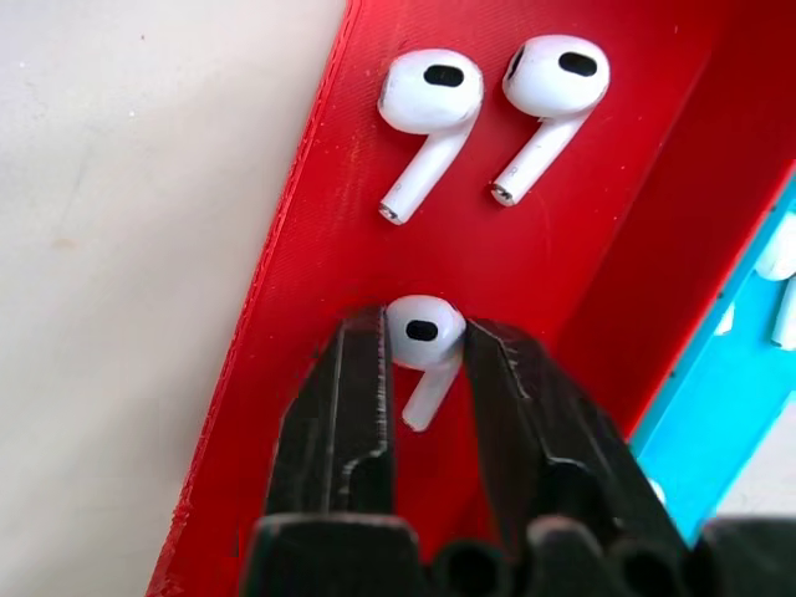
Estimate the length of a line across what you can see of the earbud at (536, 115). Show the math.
True size ~ 1.5 cm
Edges: (505, 92), (569, 139)
Apparent size = sqrt((569 - 505)**2 + (139 - 92)**2) = 79 px
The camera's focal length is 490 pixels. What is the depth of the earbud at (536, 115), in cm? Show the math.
Depth = focal length * true size / apparent size = 490 * 1.5 / 79 = 9.3 cm
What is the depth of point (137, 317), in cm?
10.0
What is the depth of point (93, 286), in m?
0.10
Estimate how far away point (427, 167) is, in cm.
9.2
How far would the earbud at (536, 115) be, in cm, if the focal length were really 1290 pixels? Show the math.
Depth = focal length * true size / apparent size = 1290 * 1.5 / 79 = 24.5 cm
